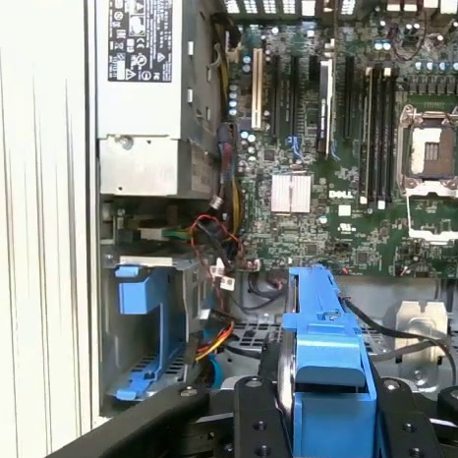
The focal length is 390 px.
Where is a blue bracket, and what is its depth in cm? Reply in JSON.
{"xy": [334, 387], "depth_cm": 9.8}
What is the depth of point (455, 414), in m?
0.10
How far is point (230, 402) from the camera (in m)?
0.10
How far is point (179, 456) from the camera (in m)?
0.10
